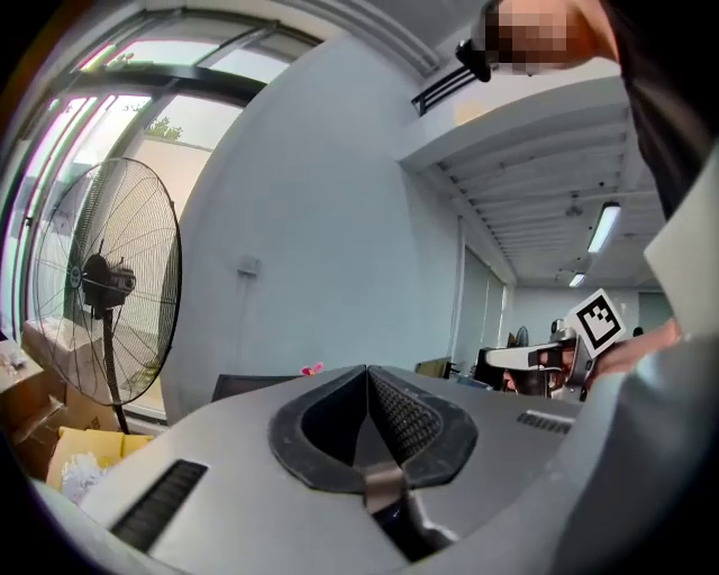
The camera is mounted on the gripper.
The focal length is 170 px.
<question>the point at (302,256) or the washing machine seen at (242,385) nearer to camera
A. the point at (302,256) B. the washing machine seen at (242,385)</question>
<answer>B</answer>
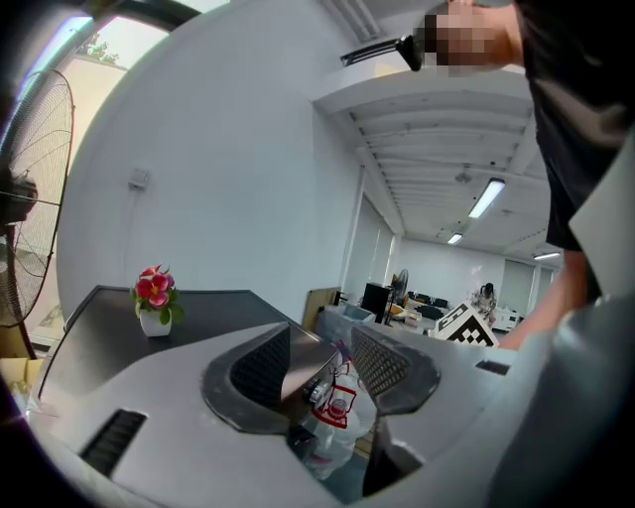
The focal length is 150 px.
<question>the point at (387,259) or the small silvery knob seen at (318,390) nearer to camera
A. the point at (387,259) B. the small silvery knob seen at (318,390)</question>
<answer>B</answer>
